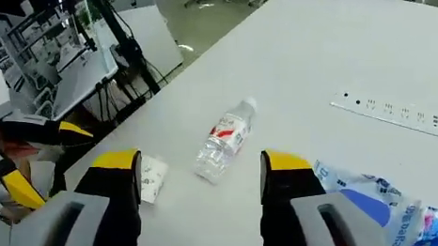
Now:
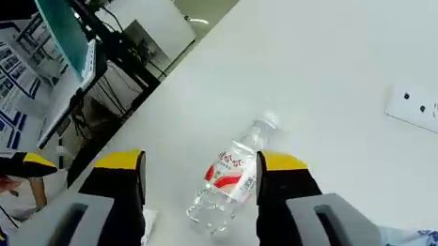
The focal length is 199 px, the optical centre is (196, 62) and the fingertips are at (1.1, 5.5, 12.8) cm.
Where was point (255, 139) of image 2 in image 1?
[241, 112]
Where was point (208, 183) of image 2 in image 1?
[212, 135]
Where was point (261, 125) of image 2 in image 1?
[246, 106]
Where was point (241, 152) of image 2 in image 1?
[232, 117]
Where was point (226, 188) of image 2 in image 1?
[224, 137]
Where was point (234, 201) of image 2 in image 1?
[230, 148]
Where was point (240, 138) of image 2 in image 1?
[231, 111]
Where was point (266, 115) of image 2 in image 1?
[249, 99]
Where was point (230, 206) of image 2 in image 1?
[227, 151]
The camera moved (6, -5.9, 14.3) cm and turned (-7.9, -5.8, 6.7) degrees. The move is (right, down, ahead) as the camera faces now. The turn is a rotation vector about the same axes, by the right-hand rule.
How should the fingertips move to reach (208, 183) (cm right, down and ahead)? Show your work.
In image 1: (212, 135)
Lens distortion: too large to triangulate
Estimated depth ≈ 19.1 cm
Right of the camera ≈ 1.2 cm
Down from the camera ≈ 13.4 cm
Offset = (right, down, depth) - fingertips = (1.2, 13.4, 19.1) - (1.1, 5.5, 12.8) = (0.1, 7.9, 6.3) cm
Would closing now pinch that exact spot? no
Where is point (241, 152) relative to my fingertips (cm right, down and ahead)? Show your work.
In image 1: (232, 117)
Lens distortion: too large to triangulate
Estimated depth ≈ 20.1 cm
Right of the camera ≈ 4.9 cm
Down from the camera ≈ 10.0 cm
Offset = (right, down, depth) - fingertips = (4.9, 10.0, 20.1) - (1.1, 5.5, 12.8) = (3.8, 4.5, 7.3) cm
Would closing now pinch that exact spot? no
